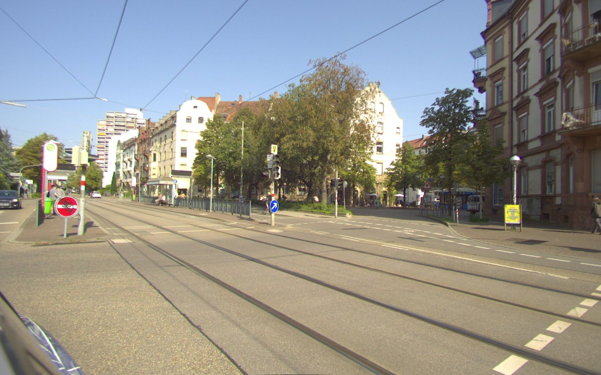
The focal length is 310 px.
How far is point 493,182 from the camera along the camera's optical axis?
1972 centimetres

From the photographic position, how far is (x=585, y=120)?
14853 mm

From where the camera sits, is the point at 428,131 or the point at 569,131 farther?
the point at 428,131

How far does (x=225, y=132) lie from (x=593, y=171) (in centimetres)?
3750

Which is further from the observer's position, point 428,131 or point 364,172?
point 364,172

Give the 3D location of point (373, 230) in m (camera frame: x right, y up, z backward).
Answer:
(3.45, -1.90, -13.83)

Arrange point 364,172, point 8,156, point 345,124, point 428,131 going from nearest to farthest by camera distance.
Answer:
point 345,124 → point 428,131 → point 364,172 → point 8,156

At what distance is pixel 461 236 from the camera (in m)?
13.2

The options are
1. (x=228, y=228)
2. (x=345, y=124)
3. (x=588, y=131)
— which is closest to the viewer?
(x=228, y=228)

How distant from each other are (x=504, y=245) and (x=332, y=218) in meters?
12.1

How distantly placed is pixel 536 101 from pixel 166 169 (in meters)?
64.7

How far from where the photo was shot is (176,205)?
1156 inches

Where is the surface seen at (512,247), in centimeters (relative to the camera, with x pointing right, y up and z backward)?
(715, -197, -1031)

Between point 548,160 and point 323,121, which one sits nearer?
point 548,160

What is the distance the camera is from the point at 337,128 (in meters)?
24.3

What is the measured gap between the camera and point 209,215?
19.7 metres

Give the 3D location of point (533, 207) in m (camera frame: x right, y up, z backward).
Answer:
(15.26, -1.34, -20.05)

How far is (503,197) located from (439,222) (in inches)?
342

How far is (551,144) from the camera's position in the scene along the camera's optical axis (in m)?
19.0

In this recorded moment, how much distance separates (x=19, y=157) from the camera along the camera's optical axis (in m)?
66.5

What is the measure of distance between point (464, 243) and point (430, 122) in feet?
64.8

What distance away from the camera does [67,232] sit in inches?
426

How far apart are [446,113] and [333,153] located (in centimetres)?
1159
